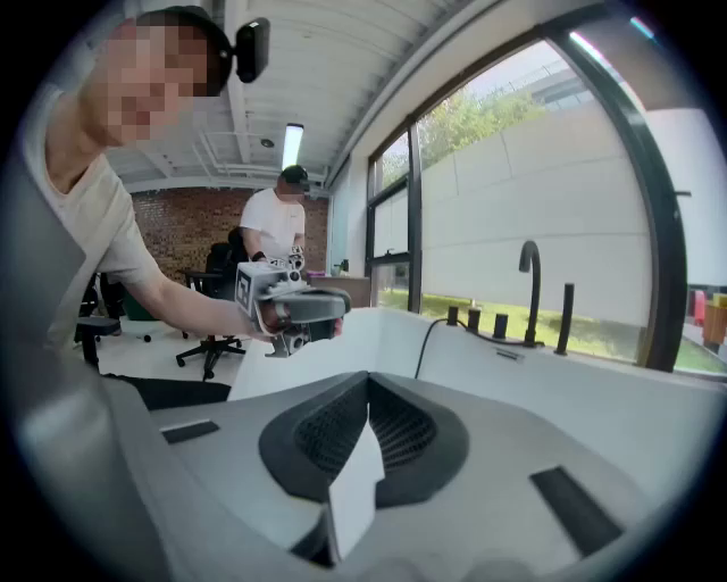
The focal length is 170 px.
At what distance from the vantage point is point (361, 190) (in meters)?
3.16

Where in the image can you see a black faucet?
[535, 298]

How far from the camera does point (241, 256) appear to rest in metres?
1.59

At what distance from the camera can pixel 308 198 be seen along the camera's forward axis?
4.64m
